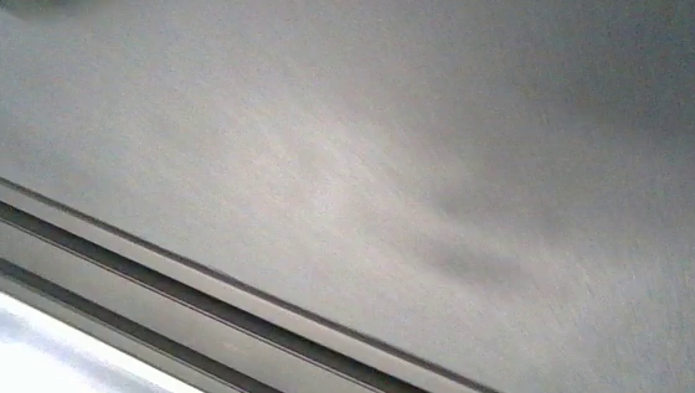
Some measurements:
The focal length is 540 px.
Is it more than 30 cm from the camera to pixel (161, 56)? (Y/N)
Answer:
N
